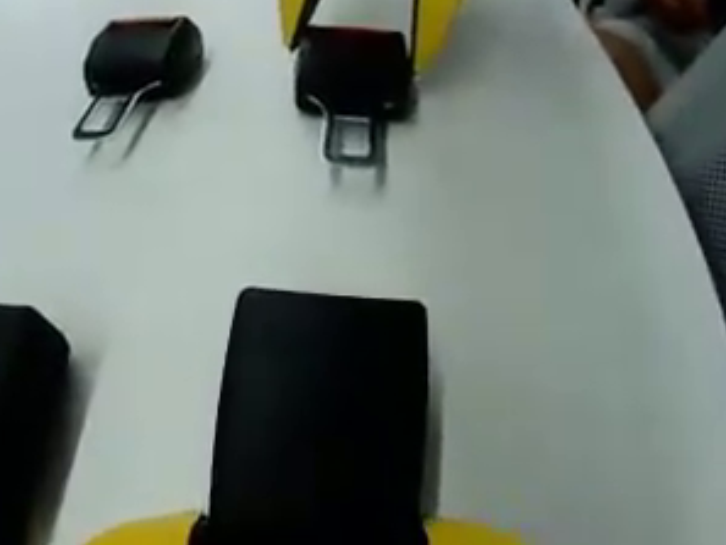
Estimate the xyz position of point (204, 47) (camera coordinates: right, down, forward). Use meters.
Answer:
(-0.081, -0.119, 0.244)

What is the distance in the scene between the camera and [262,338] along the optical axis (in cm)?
12.3

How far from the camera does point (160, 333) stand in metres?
0.151

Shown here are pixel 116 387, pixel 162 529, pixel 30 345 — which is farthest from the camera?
pixel 116 387

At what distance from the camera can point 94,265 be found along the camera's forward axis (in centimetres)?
16.3

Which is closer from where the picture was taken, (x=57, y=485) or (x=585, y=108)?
(x=57, y=485)

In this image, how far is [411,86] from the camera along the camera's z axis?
0.234 meters

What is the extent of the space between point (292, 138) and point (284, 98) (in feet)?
0.090

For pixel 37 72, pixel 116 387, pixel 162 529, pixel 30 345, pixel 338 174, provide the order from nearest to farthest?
pixel 162 529
pixel 30 345
pixel 116 387
pixel 338 174
pixel 37 72

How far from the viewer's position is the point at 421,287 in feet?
0.560

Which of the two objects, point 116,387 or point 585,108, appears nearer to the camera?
point 116,387

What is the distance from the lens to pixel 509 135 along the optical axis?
22.0cm

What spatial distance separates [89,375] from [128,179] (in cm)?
8.3

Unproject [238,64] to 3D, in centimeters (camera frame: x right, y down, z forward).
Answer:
(-6.0, -10.3, 23.5)

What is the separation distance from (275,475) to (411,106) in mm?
172

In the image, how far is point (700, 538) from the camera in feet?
0.419

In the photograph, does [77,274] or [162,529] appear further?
[77,274]

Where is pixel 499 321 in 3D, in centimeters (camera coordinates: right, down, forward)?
(4.5, 1.6, 16.6)

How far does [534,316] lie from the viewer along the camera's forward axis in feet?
0.553

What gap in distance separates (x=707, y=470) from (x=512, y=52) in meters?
0.229

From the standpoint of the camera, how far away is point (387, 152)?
205mm

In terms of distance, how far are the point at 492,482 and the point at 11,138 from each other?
0.245 m
